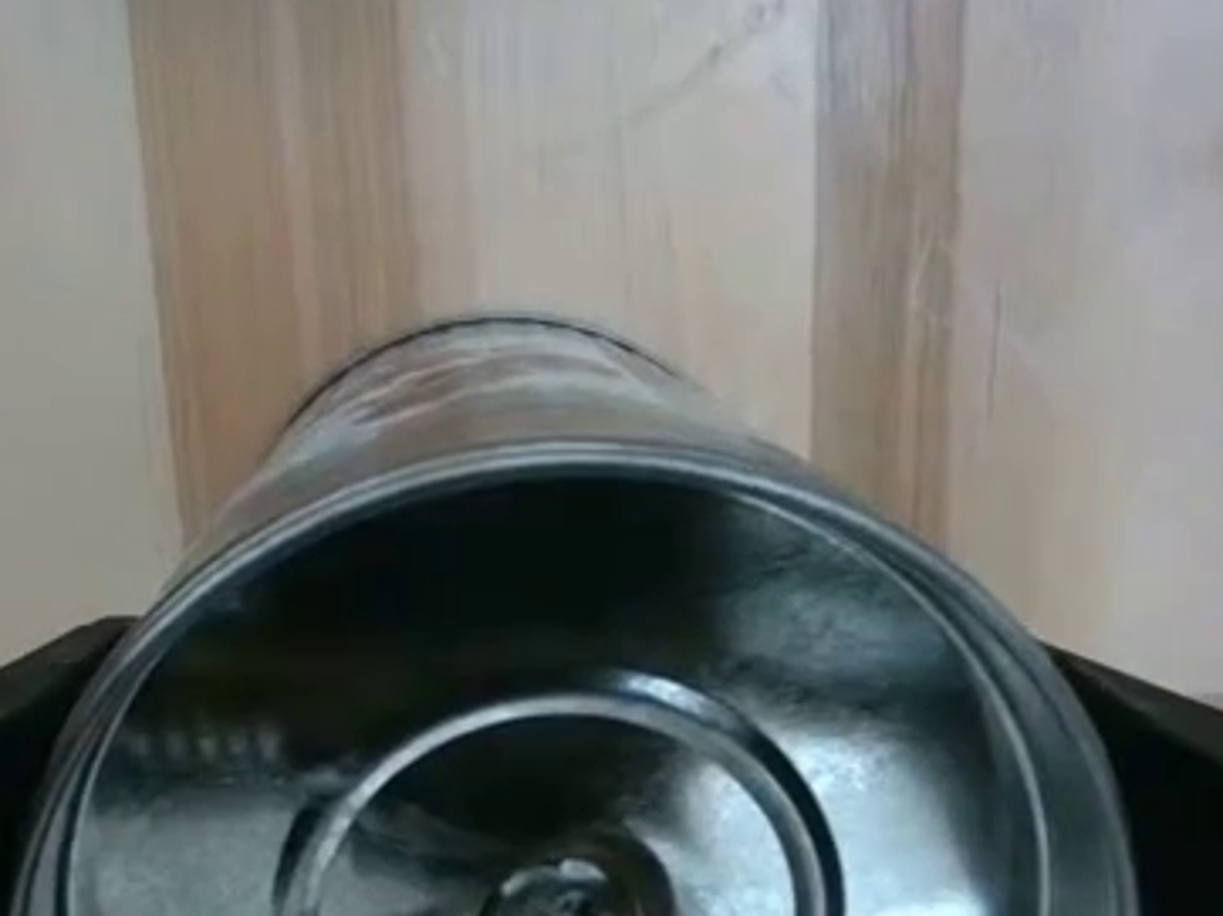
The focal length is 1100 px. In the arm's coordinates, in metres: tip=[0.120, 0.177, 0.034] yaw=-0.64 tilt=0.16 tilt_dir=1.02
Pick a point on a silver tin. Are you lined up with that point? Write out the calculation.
Silver tin: pixel (579, 782)
Spot straight below the gripper: (560, 666)
Offset right in the picture ≈ -0.001 m
Offset up in the picture ≈ 0.003 m
Picture right, in the arm's axes = (cos(yaw), sin(yaw)) = (cos(-0.64), sin(-0.64)) = (0.802, -0.597)
Picture up, in the arm's axes = (-sin(yaw), cos(yaw)) = (0.597, 0.802)
Move = offset right · picture right + offset up · picture up = -0.001 · (0.802, -0.597) + 0.003 · (0.597, 0.802) = (0.001, 0.003) m
Goal = tip + move = (0.120, 0.177) + (0.001, 0.003) = (0.121, 0.180) m
Length of the move = √(0.001² + 0.003²) = 0.003 m
Lined up (within 0.02 m)? 0.003 < 0.02, so yes
